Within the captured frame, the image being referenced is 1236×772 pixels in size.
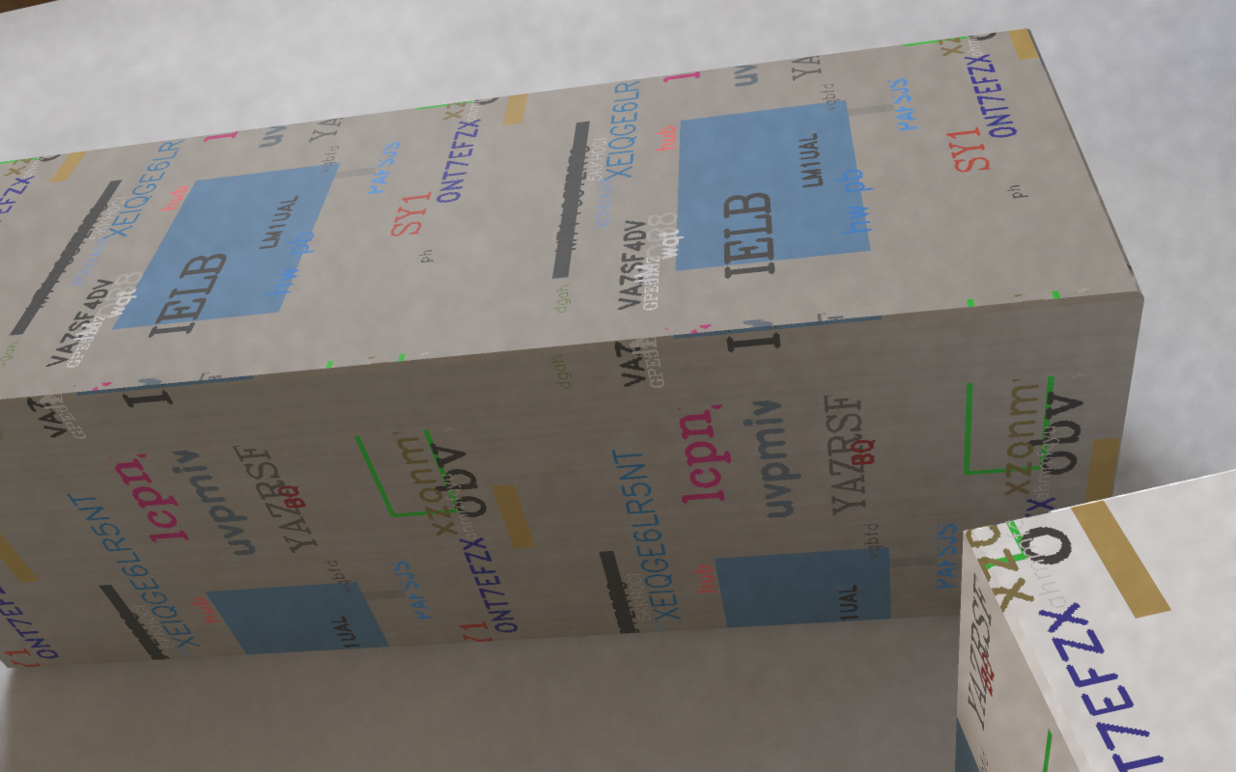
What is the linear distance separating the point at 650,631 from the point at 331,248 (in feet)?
0.30

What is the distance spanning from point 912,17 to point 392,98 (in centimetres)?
17.2

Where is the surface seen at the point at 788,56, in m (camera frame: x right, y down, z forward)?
(0.053, -0.103, 0.372)

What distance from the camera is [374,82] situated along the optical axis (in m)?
0.41

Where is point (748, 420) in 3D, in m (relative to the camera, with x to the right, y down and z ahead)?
(0.020, 0.005, 0.182)

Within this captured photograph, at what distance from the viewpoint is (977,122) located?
0.20 metres

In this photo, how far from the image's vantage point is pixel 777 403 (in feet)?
0.59

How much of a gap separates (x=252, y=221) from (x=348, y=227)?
0.02 meters

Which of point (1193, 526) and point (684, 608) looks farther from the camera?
point (684, 608)

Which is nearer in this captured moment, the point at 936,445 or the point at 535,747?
the point at 936,445

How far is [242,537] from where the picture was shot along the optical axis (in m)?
0.21

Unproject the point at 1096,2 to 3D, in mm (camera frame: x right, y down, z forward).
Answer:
(147, -118, 364)

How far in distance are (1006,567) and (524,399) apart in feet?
0.27

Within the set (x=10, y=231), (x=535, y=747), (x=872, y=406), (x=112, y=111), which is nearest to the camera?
(x=872, y=406)

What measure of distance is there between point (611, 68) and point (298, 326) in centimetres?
22.4

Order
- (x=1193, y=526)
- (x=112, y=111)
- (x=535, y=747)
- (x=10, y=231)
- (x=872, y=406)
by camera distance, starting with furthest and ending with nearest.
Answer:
(x=112, y=111) > (x=10, y=231) > (x=535, y=747) > (x=872, y=406) > (x=1193, y=526)

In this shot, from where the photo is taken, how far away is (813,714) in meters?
0.20

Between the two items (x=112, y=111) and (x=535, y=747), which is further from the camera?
(x=112, y=111)

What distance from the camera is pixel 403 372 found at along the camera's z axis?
0.587 ft

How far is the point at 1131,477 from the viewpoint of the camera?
229 millimetres

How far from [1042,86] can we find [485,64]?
241mm

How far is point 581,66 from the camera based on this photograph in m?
0.39

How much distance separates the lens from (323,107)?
1.318 ft
